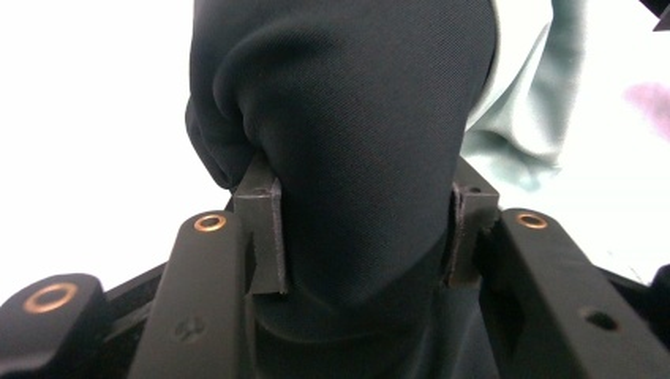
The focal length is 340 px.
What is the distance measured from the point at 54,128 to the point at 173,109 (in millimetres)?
43

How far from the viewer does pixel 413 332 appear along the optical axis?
92 mm

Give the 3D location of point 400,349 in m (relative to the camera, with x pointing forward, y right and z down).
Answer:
(0.093, 0.018, 0.044)

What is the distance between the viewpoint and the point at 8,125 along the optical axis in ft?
0.412

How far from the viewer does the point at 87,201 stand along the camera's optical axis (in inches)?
4.96

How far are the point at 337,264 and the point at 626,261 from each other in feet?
0.693

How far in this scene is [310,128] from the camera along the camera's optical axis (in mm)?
78

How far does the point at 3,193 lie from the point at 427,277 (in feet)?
0.472

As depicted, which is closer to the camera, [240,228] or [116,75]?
[240,228]

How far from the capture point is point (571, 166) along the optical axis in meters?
0.218

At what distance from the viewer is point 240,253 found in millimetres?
69

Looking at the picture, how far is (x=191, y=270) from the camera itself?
0.063 m

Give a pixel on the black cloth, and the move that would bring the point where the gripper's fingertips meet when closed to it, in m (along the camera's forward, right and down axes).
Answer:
(356, 95), offset (-0.032, 0.000, -0.016)

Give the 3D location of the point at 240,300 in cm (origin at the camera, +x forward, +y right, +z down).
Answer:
(5.7, -1.6, 1.9)

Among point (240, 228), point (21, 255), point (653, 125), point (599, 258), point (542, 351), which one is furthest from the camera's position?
point (653, 125)

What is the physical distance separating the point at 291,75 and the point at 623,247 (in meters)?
0.236

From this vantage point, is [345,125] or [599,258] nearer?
[345,125]

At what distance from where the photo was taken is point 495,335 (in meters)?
0.074
